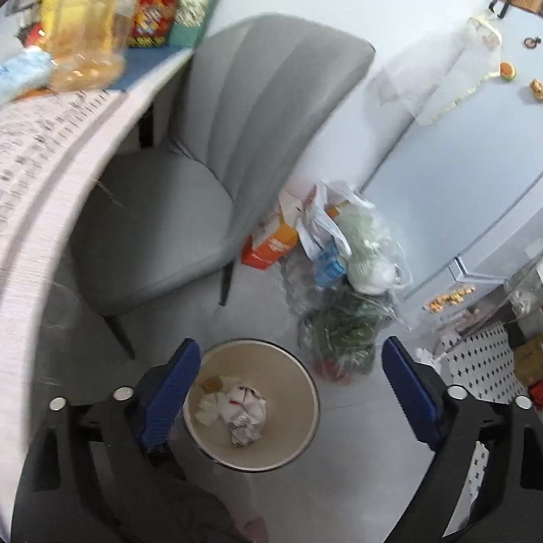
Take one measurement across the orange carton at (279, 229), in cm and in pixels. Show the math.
Real span ≈ 32.1 cm
Opposite edges: (253, 267), (300, 201)
Apparent span = sqrt((300 - 253)^2 + (267 - 201)^2) = 81 px
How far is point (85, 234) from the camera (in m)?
0.404
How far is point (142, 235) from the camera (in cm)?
45.8
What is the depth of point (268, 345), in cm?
46.2
